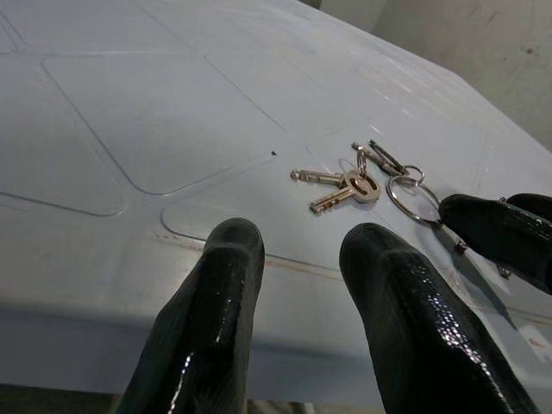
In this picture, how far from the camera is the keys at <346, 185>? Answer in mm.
Close to 196 mm.
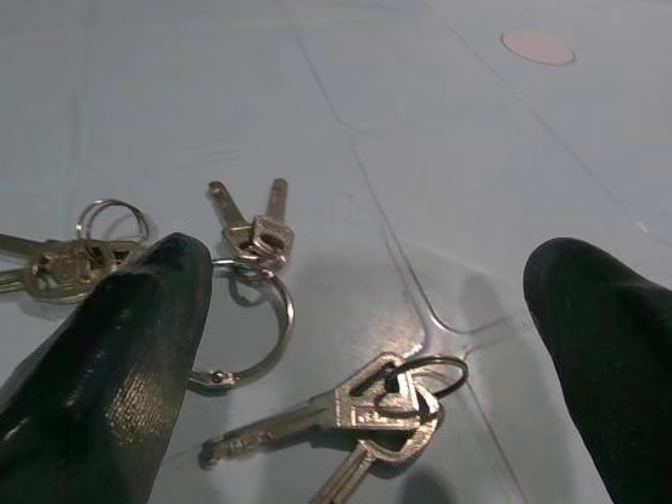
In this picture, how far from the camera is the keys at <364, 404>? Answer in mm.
Close to 124 mm.
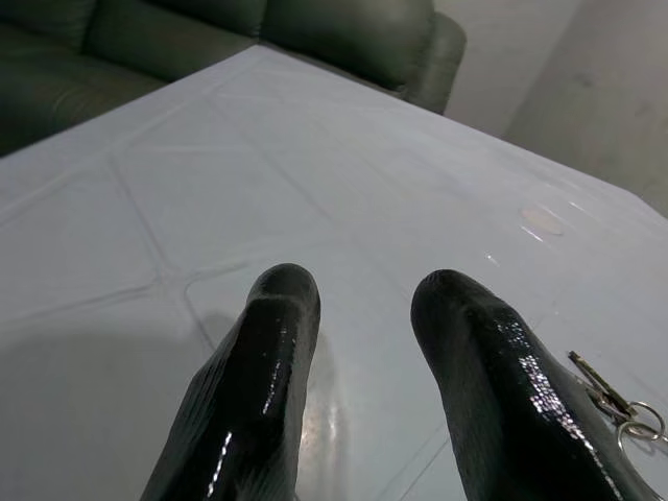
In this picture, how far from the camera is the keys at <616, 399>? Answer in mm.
Close to 219 mm.
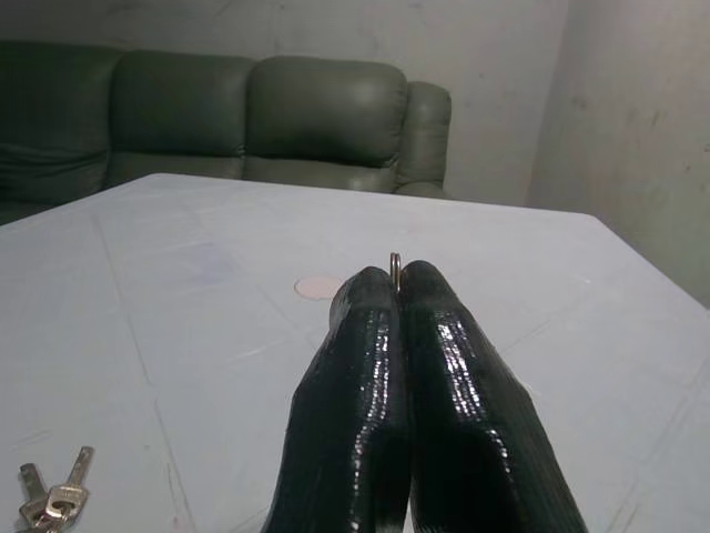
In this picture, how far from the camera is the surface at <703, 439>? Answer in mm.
Close to 261 mm.
